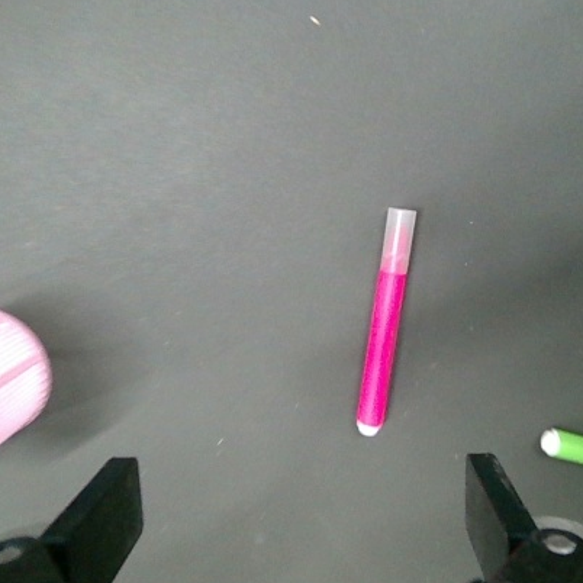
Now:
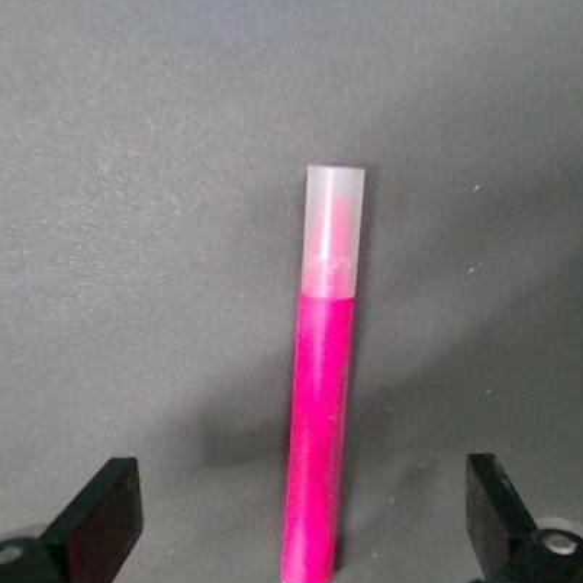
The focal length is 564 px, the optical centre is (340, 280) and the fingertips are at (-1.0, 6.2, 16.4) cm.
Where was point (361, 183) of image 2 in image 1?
[415, 217]
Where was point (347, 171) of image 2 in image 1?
[409, 212]
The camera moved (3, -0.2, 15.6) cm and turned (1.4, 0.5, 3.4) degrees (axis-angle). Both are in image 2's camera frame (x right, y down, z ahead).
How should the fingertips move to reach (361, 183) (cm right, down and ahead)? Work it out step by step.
In image 1: (415, 217)
Lens distortion: small
Corrected for the turn = (415, 217) rotated by (-1.4, -0.5, -3.4) degrees = (406, 227)
Shift in x = 406 − 361 = 45 px
Pixels from centre = 406 − 340 = 66 px
Depth = (focal length × move right − pixels from centre × move ahead) ÷ shift = (564 × 3 − 66 × 15.6) ÷ 45 = (1692 − 1029.6) ÷ 45 = 662.4 ÷ 45 = 14.7 cm
Right of the camera = (x − centre x) × depth ÷ focal length = (361 − 340) × 14.7 ÷ 564 = 0.5 cm
Down from the camera = (y − centre y) × depth ÷ focal length = (183 − 280) × 14.7 ÷ 564 = -2.5 cm
From the fingertips = (right, down, depth) − fingertips = (0.5, -2.5, 14.7) − (-1.0, 6.2, 16.4) = (1.5, -8.7, -1.7) cm
Between the fingers? no
